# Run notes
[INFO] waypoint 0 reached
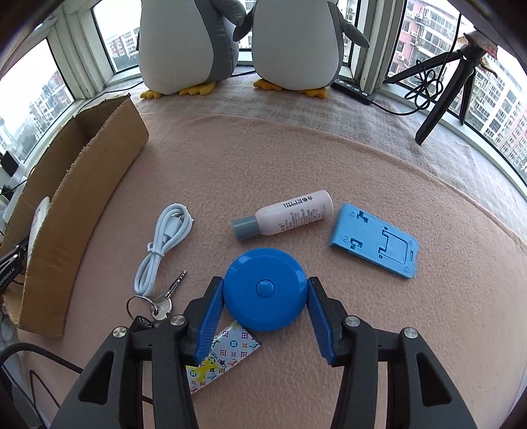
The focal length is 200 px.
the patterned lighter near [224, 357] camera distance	4.1 inches
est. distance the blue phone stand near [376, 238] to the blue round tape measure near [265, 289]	3.6 inches
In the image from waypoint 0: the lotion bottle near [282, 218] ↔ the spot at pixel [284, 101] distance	7.3 inches
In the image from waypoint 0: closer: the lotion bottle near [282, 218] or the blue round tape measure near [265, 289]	the blue round tape measure
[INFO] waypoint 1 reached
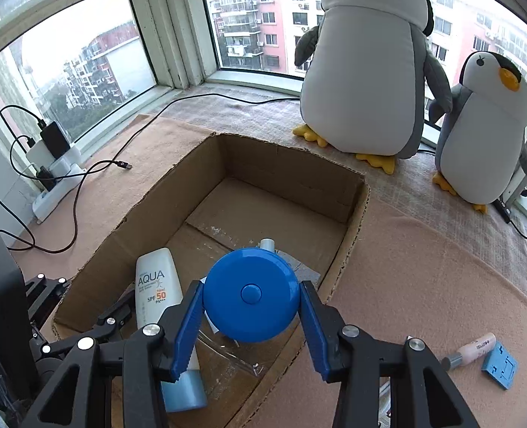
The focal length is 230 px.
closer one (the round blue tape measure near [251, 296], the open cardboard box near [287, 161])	the round blue tape measure
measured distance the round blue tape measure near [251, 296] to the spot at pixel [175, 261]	5.4 inches
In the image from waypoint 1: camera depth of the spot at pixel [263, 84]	16.7 inches
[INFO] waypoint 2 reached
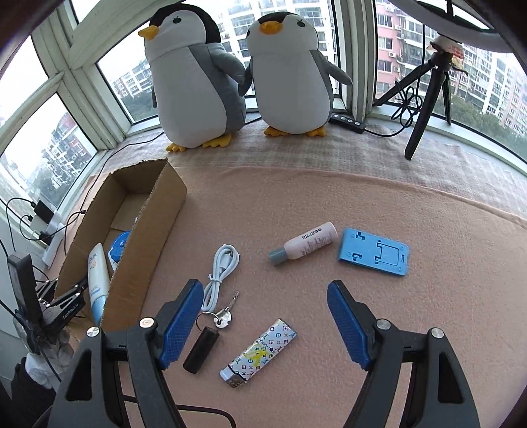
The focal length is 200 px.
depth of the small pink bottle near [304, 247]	7.6 inches
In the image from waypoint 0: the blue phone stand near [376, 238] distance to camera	5.4 inches
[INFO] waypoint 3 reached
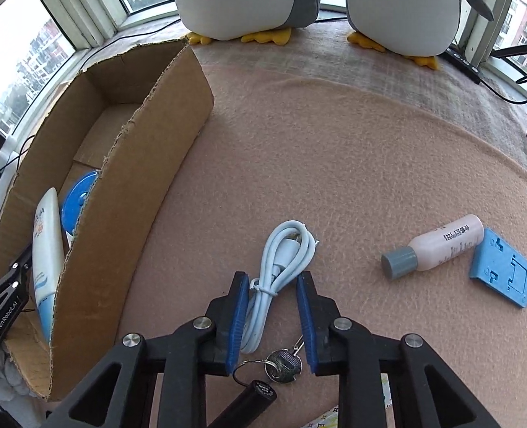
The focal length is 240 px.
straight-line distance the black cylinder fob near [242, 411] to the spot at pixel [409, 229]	5.6 inches
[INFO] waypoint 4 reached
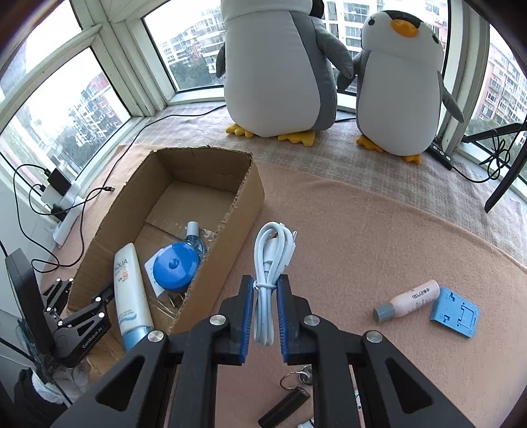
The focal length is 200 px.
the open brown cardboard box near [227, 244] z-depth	6.6 inches
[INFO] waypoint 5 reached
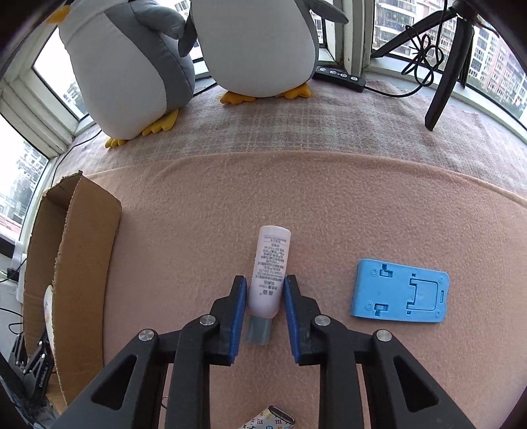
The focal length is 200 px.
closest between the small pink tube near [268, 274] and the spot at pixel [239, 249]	the small pink tube near [268, 274]
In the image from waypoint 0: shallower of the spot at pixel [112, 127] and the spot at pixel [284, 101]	the spot at pixel [112, 127]
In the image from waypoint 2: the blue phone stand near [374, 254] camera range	7.2 inches
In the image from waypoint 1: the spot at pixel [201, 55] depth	17.2 inches
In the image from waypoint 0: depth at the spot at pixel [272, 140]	7.5 inches
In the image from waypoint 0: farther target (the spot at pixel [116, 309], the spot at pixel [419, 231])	the spot at pixel [419, 231]
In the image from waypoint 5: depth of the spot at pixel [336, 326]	2.8 inches
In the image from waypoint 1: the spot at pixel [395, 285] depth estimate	7.3 inches
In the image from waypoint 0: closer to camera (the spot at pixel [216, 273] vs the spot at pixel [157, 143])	the spot at pixel [216, 273]
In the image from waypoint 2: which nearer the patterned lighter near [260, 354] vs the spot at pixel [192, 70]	the patterned lighter near [260, 354]
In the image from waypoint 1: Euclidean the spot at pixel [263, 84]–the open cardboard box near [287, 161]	11.9 inches
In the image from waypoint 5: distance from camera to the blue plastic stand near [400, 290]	4.1 inches
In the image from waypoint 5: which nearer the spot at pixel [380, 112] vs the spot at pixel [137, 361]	the spot at pixel [137, 361]
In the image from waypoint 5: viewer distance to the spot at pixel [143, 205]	6.9 inches
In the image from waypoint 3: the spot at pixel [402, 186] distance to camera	5.2 inches
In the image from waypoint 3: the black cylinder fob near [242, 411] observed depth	3.7 inches
